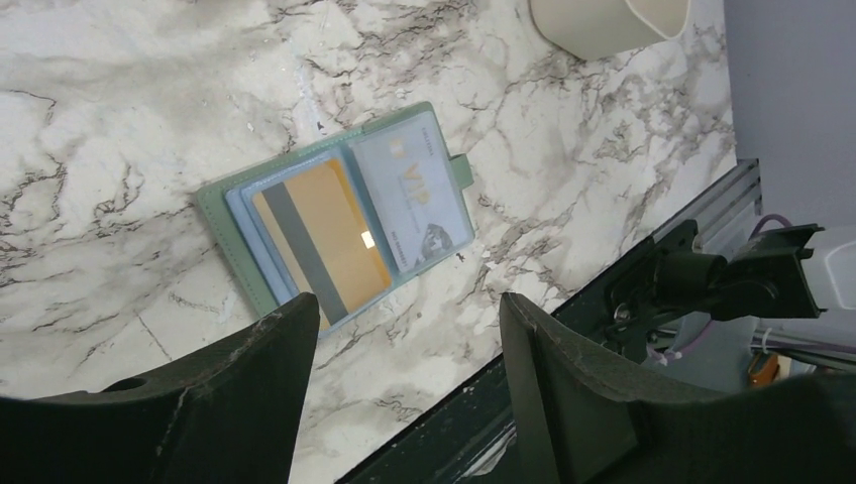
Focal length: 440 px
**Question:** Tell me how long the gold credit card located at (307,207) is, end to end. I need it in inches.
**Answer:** 3.3

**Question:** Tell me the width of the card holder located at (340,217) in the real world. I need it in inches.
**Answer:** 3.9

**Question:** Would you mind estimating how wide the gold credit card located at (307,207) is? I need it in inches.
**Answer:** 2.1

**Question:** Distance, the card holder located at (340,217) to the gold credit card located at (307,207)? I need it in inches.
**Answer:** 0.8

